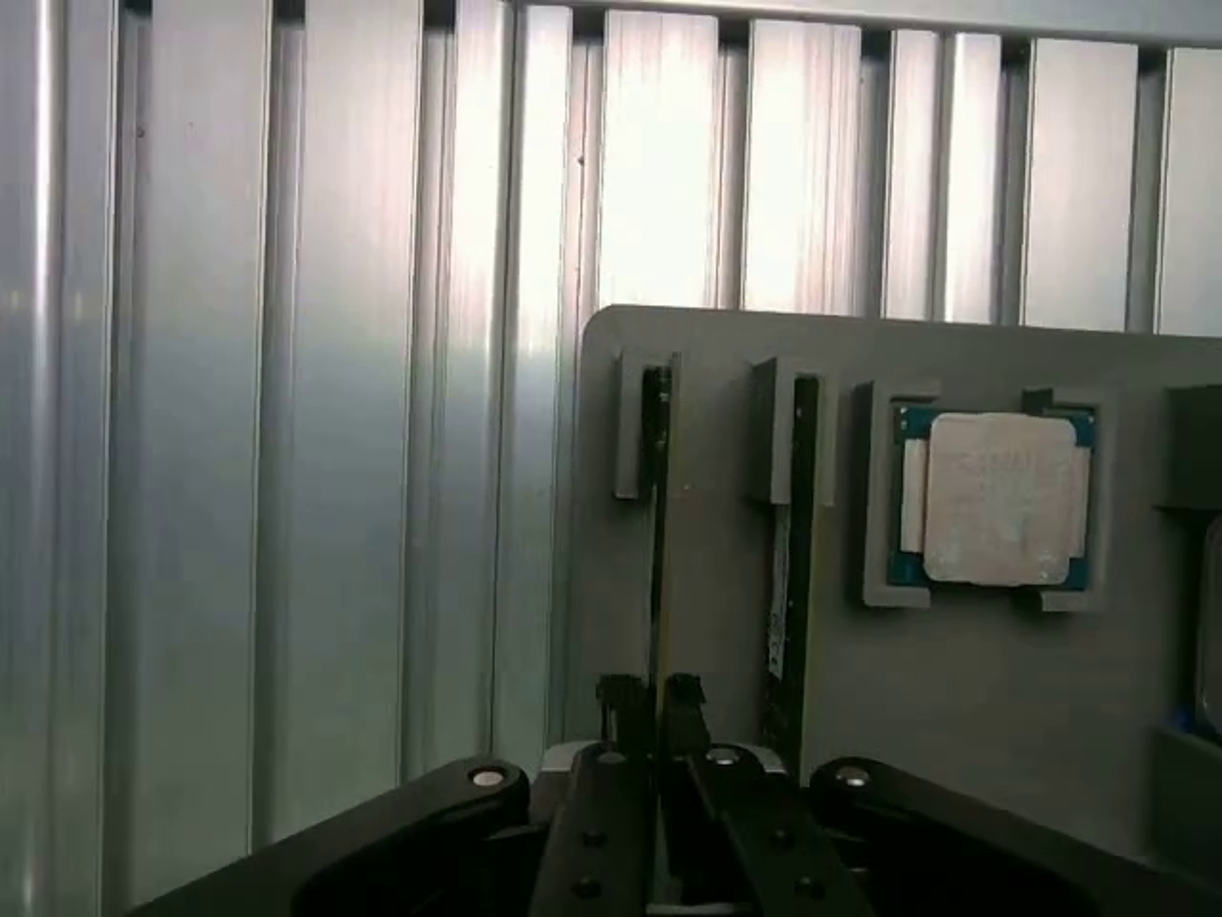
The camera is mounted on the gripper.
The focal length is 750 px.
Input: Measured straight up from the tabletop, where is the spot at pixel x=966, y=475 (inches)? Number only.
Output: 0.8
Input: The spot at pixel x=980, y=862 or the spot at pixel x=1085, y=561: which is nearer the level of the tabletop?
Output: spot at pixel x=1085, y=561
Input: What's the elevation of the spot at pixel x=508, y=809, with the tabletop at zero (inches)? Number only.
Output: 4.1
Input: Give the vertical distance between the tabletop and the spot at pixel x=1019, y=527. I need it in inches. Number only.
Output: 0.8
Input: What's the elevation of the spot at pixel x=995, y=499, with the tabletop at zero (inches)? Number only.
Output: 0.8
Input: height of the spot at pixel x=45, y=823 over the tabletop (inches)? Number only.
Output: 0.0
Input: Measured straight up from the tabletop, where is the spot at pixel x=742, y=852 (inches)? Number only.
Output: 4.7
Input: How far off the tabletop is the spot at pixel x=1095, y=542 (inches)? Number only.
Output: 0.7
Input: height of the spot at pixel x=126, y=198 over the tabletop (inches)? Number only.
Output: 0.0
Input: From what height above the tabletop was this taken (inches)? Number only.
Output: 7.9
